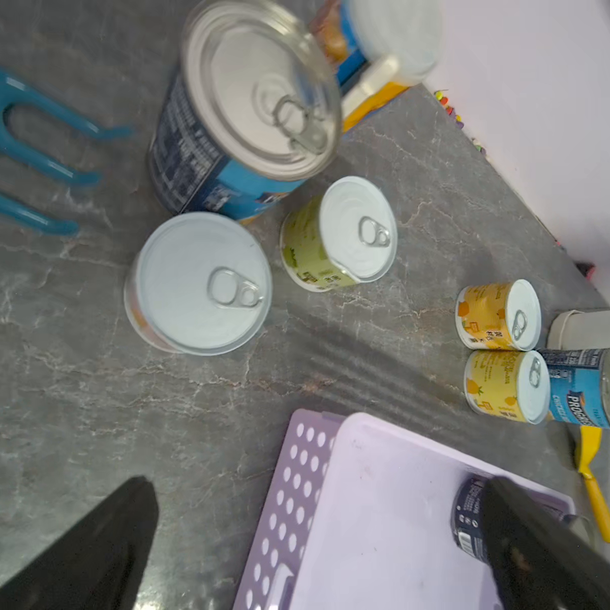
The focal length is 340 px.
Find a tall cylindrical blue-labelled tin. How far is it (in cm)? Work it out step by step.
Position in the image: (248, 130)
Endpoints: (168, 92), (337, 141)
Span in pixels = √((337 − 168)² + (141 − 92)²) = 176 px
True span ≈ 8.6 cm
Depth = focal length × true span / span in pixels = 340 × 8.6 / 176 = 16.6 cm
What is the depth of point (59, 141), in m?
0.211
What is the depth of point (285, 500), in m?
0.235
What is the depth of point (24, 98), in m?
0.201
